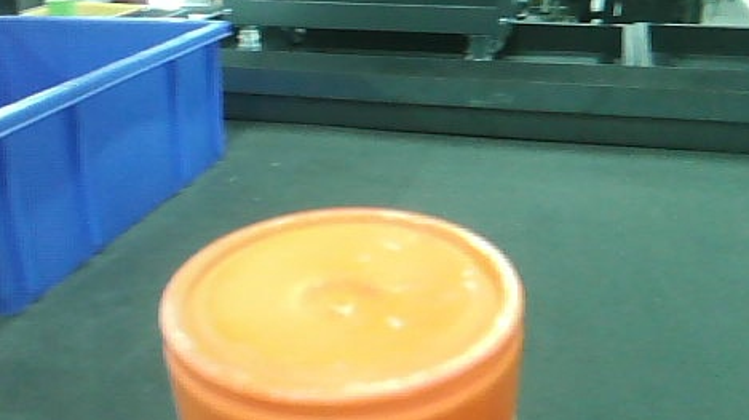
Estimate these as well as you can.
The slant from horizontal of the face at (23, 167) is 89 deg.
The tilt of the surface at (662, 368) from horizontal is 0 deg.
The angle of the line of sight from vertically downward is 66 deg.
